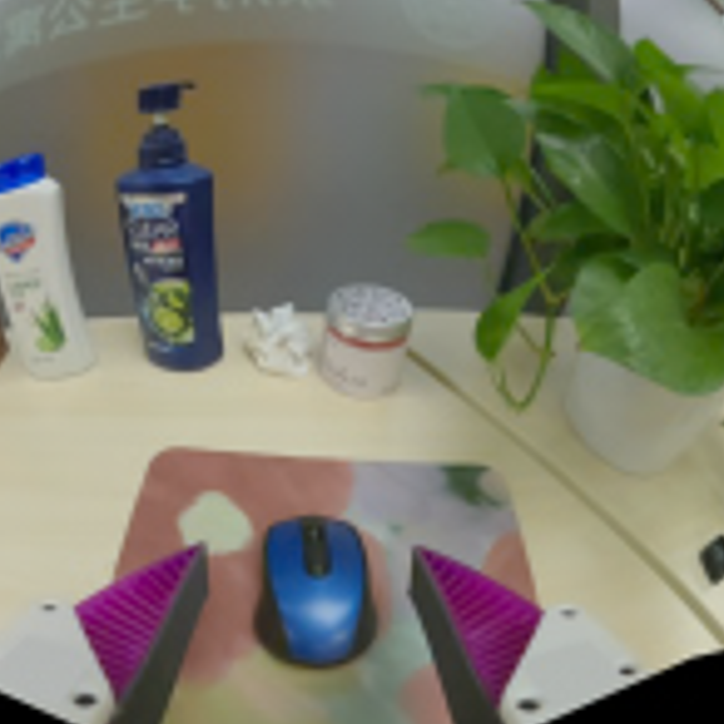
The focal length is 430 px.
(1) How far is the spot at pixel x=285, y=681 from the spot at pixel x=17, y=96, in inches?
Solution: around 24.4 in
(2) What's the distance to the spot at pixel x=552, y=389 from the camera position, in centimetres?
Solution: around 41.0 cm
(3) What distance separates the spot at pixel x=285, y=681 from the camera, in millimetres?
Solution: around 173 mm
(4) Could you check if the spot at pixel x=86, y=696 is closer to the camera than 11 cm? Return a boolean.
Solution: true
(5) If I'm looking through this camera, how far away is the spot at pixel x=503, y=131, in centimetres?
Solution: around 25.8 cm
